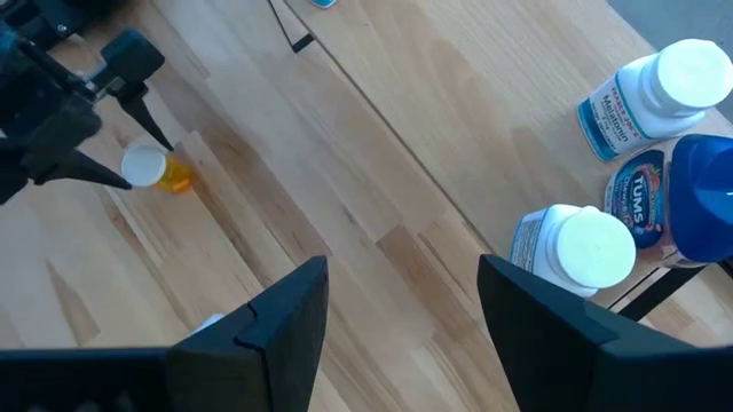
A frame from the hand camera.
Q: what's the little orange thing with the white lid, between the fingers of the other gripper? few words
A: a small pill bottle
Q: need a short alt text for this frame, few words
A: Robot grippers over table with medicine bottles
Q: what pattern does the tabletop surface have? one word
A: woodgrain
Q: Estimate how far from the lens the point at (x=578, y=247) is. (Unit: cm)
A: 18.5cm
